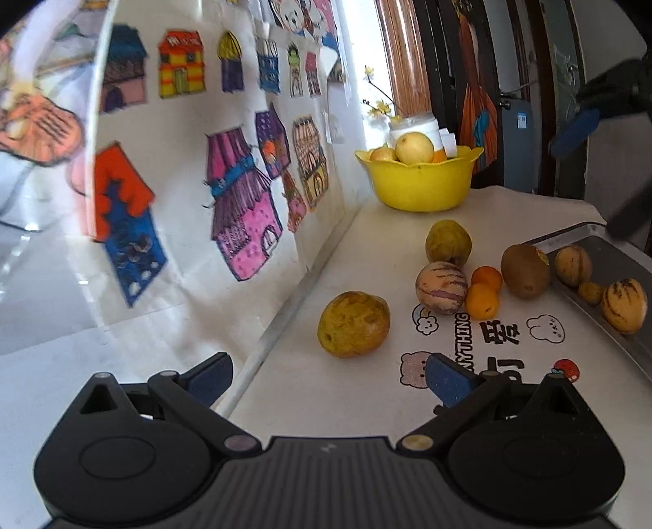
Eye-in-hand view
Could you estimate how far the white printed desk at <366, 391> is from the camera, in centimetres?
Answer:
Somewhere near 21 cm.
Tell me how far into the scene the surface at <180, 370> sits, measured from the camera. Give it in centimetres.
Answer:
15 cm.
Give me the range from the camera to the kiwi at <525, 272>. Give it in centimetres.
Answer:
I'd say 24 cm.
Can you tell how far the yellow bowl at <420, 182> is from the camera, in centimetres?
Answer:
42 cm, roughly.
